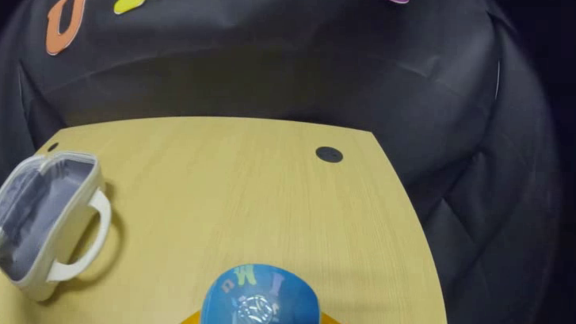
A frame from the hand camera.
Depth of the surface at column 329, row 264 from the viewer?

11.0 in

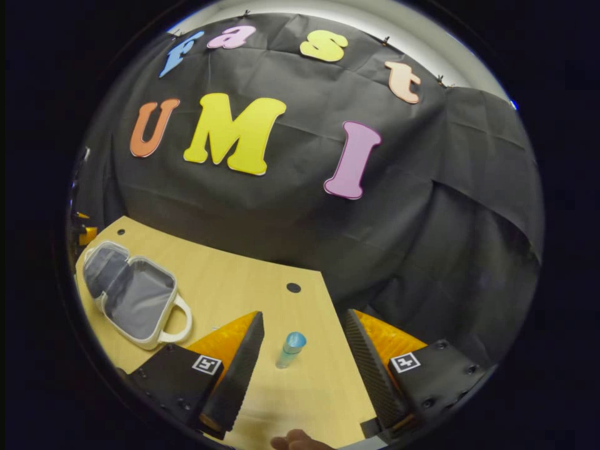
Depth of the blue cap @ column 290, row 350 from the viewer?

12.5 in

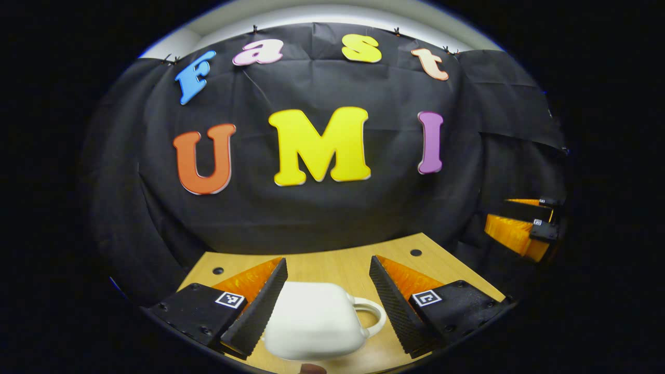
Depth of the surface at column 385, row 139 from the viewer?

21.6 in

